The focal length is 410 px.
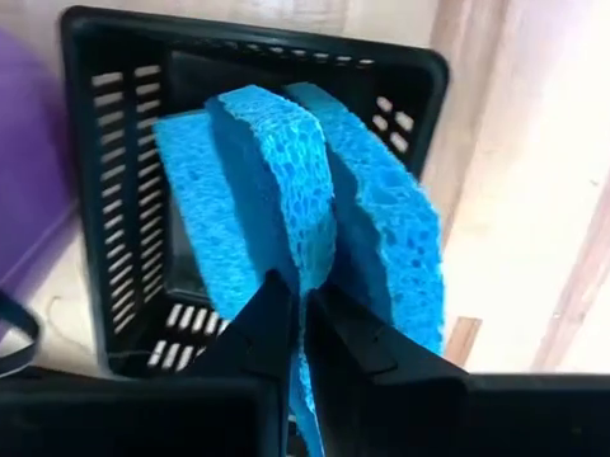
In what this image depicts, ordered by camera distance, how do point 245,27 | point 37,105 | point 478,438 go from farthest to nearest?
point 37,105, point 245,27, point 478,438

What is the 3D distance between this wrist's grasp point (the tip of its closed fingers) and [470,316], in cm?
13.5

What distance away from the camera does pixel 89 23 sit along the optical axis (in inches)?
4.47

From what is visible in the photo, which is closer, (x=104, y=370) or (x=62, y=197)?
(x=62, y=197)

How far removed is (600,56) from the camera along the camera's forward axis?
0.519ft

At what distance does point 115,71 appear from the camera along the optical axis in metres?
0.13

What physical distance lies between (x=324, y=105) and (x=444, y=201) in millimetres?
94

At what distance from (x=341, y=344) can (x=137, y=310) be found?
0.15 metres

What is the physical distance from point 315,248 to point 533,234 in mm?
137

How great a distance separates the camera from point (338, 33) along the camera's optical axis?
0.16 metres

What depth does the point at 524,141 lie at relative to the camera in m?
0.17

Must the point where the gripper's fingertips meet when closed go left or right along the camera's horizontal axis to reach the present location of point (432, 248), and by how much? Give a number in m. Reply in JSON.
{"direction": "right", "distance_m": 0.027}

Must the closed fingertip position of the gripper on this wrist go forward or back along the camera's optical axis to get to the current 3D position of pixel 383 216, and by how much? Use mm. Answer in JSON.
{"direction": "back", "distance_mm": 25}

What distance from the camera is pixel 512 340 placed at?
218mm

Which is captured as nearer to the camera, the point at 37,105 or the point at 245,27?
the point at 245,27

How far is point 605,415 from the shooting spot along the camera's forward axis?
39mm

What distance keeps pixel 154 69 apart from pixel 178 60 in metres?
0.01

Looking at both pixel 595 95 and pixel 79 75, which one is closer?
pixel 79 75

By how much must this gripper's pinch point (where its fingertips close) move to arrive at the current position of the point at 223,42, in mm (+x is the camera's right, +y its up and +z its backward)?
(-24, 74, -11)

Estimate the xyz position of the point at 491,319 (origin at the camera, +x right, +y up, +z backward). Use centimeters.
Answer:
(9.1, -4.5, -21.3)

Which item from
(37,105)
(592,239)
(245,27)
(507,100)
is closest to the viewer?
(245,27)

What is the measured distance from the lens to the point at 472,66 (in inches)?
6.42

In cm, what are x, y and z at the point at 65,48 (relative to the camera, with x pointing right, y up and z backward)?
(-7.1, 5.4, -11.6)

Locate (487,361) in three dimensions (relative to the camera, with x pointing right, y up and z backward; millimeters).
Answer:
(94, -69, -225)

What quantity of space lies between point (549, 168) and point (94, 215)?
0.591 feet

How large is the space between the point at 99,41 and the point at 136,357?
144 millimetres

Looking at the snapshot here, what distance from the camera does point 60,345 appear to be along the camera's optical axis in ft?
0.83
